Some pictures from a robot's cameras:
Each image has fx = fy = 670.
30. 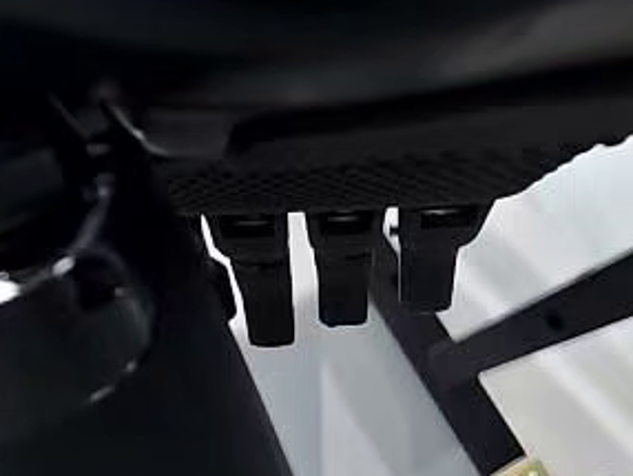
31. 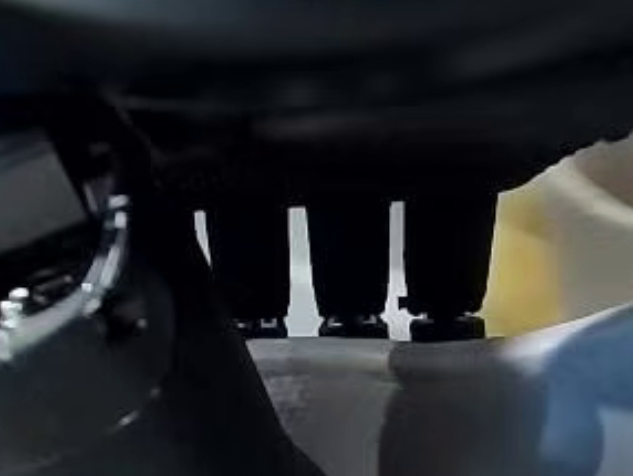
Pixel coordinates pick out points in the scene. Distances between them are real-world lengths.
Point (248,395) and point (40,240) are 2.6 centimeters apart.
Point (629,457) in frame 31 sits 11.5 centimeters from the camera.
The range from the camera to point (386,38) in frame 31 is 5.3 centimeters.
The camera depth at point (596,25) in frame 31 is 5.5 centimeters.
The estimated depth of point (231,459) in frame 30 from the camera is 6.7 centimeters.
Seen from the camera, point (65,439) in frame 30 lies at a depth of 5.8 centimeters.
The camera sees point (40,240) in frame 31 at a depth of 5.6 centimeters.
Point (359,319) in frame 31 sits 12.7 centimeters from the camera.
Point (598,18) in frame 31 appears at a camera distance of 5.4 centimeters.
